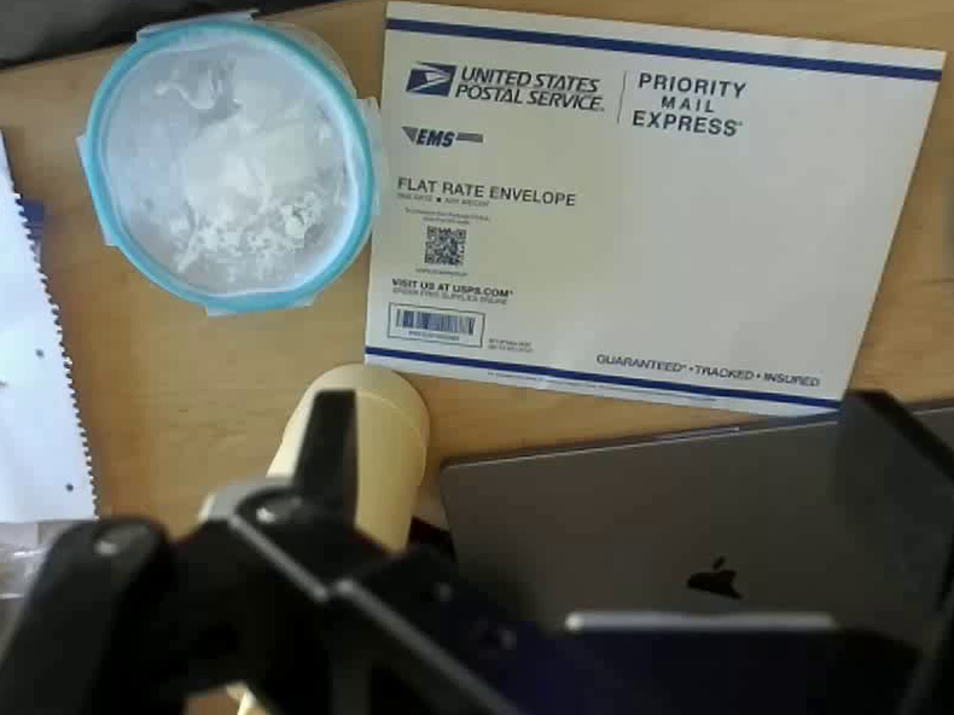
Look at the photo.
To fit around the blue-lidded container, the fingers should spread 16 centimetres.
